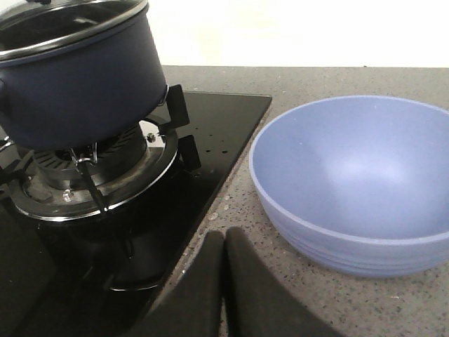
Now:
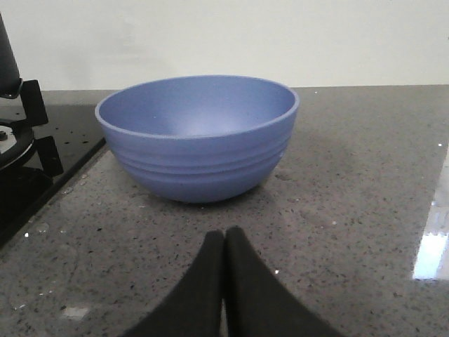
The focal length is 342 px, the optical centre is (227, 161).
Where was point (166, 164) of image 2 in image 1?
[330, 252]
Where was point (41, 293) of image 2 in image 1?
out of view
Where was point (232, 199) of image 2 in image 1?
hidden
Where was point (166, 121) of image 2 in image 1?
[312, 146]
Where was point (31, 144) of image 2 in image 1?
[176, 151]
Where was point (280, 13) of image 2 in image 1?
out of view
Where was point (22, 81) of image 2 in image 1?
[168, 86]
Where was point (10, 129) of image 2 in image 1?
[157, 129]
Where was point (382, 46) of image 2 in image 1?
out of view
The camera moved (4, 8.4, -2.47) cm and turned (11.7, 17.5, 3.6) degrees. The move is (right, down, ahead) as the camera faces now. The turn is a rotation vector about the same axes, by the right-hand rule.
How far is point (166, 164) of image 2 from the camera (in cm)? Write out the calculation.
Same point in image 1: (330, 252)
Lens distortion: small
Corrected for the turn = (330, 252) rotated by (-11.7, -17.5, -3.6) degrees = (234, 322)
Shift in y = 322 − 164 = 158 px
Pixels from centre = 322 − 161 = 161 px
Depth = (focal length × move down − pixels from centre × move ahead) / shift = (342 × 8.4 − 161 × (-2.47)) / 158 = (2872.8 − (-397.67)) / 158 = 3270.47 / 158 = 20.7 cm
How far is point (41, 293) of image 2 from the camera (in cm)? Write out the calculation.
Same point in image 1: out of view, so can't triangulate
Depth by eye ≈ 19.0 cm
